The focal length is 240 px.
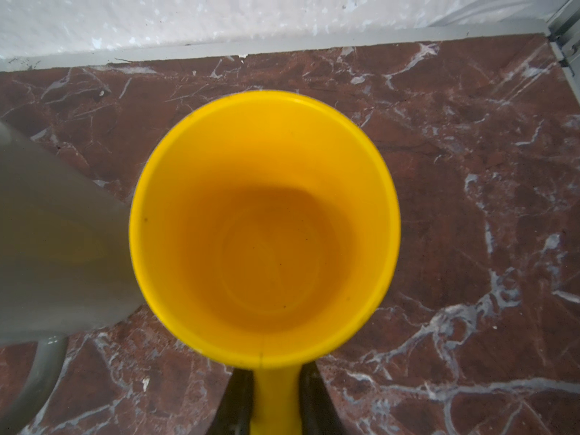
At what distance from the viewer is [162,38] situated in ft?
0.774

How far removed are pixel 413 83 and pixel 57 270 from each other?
26.3 centimetres

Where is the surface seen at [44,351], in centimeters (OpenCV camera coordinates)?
(-12.4, 6.3, 11.4)

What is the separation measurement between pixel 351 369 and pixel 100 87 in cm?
28.2

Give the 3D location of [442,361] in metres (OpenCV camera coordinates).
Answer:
(0.092, 0.082, 0.156)

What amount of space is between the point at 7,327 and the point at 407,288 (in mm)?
197

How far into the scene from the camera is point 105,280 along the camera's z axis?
0.111 m

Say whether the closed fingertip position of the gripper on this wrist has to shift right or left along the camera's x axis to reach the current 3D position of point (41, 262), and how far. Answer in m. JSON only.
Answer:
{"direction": "left", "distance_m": 0.076}

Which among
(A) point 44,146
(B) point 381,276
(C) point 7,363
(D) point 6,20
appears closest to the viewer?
(B) point 381,276

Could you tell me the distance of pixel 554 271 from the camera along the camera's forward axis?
0.580ft

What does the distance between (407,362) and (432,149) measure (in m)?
0.145

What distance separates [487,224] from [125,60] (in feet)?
1.047

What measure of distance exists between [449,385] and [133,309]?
0.650 ft

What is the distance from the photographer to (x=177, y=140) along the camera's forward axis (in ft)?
0.248

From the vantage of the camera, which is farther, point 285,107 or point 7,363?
point 7,363

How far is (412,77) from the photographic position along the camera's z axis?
0.219 meters

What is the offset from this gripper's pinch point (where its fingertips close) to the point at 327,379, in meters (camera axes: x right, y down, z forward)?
(0.031, 0.040, 0.055)

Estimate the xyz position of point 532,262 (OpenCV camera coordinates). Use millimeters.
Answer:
(163, 28, 178)

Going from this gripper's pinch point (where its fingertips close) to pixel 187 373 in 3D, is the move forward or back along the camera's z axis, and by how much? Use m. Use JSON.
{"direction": "forward", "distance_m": 0.051}

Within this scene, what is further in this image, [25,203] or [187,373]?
[187,373]

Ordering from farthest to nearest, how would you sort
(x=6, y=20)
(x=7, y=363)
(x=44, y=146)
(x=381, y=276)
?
(x=6, y=20), (x=44, y=146), (x=7, y=363), (x=381, y=276)

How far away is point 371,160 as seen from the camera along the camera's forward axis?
79 mm

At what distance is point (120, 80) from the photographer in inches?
8.02

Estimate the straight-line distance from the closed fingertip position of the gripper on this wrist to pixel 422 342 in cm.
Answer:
11.3

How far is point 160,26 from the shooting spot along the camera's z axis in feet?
0.743

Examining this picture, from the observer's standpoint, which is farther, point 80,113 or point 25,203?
point 80,113

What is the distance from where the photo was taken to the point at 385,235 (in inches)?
2.96
